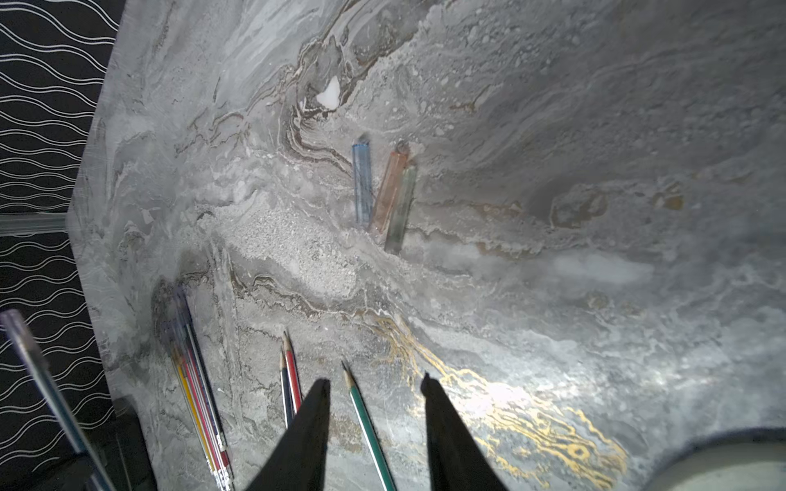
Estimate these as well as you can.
Which horizontal and vertical shift centers the end effector on the green pencil @ column 372, row 442?
A) left by 0.7cm, then down by 12.1cm
B) left by 0.7cm, then up by 12.1cm
A
Is the dark thin pencil @ column 285, row 375 left or right of the gripper, and by how much?
A) left by 8.6cm
B) right by 8.6cm
A
In the photo, does the red pencil @ column 287, row 345 appear to the left of the hand?
A) Yes
B) No
A
If we only count the gripper's forward direction, how far is the dark thin pencil @ column 285, row 375 from the fingertips?
A) 18.4cm
B) 10.5cm
C) 6.0cm
D) 32.1cm
B
